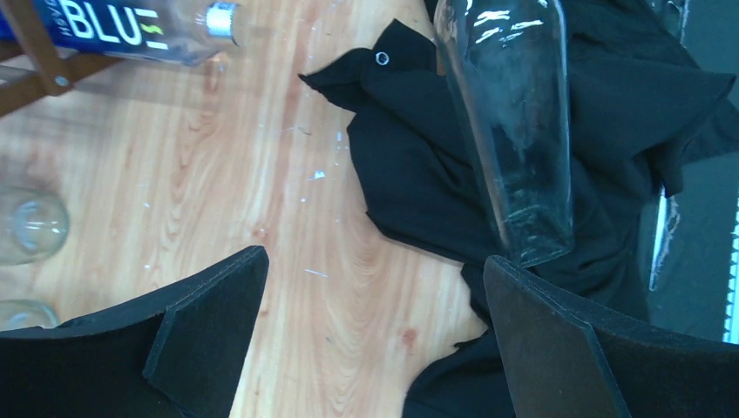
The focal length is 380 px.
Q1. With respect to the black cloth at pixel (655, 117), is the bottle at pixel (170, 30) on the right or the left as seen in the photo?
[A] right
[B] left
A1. B

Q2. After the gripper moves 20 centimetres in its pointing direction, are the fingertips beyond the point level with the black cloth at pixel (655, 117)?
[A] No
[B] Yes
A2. B

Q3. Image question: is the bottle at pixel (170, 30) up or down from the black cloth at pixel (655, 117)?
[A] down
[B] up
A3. B

